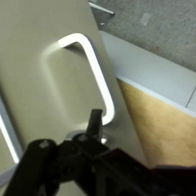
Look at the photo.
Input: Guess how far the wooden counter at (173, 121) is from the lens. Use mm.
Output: 409 mm
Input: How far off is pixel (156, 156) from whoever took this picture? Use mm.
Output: 439 mm
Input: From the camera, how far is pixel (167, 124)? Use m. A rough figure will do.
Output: 0.41 m
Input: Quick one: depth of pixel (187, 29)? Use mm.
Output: 1161 mm
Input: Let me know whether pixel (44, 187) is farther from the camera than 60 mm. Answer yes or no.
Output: yes
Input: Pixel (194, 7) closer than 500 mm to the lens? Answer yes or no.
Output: no
